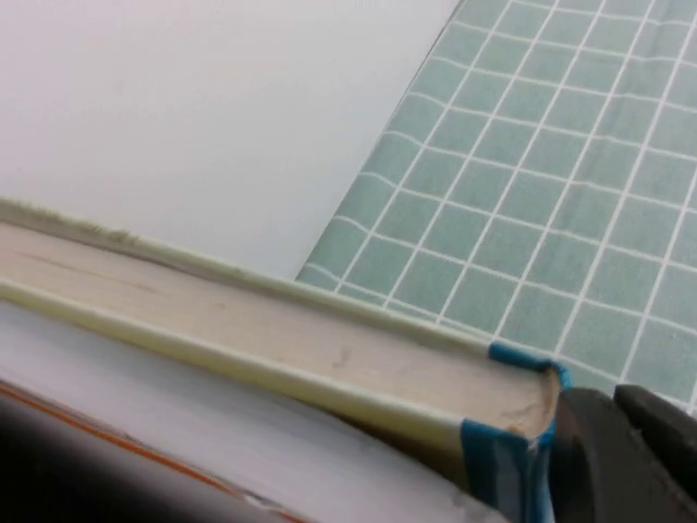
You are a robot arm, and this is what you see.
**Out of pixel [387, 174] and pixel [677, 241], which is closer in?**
The nearer one is pixel [677, 241].

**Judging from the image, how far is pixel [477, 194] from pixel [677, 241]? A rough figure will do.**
About 150 mm, straight-line.

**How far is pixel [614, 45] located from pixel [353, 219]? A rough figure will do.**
About 296 mm apart.

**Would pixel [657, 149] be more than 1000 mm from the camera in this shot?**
no

